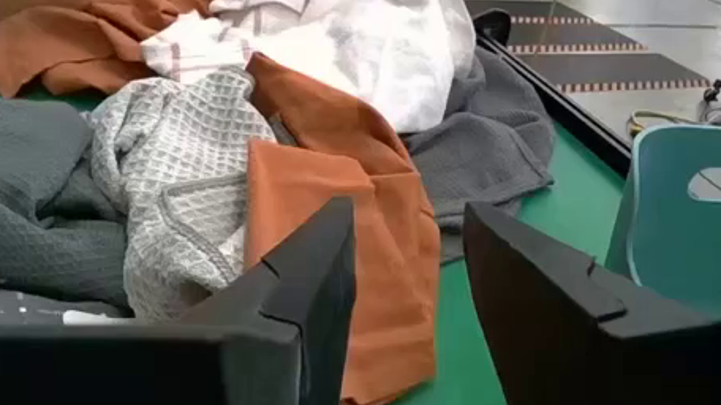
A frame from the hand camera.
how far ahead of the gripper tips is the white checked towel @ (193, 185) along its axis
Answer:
About 14.4 cm along the axis.
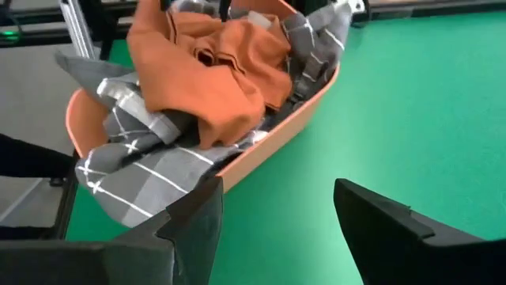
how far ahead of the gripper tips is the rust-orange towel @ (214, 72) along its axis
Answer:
About 12.8 cm along the axis.
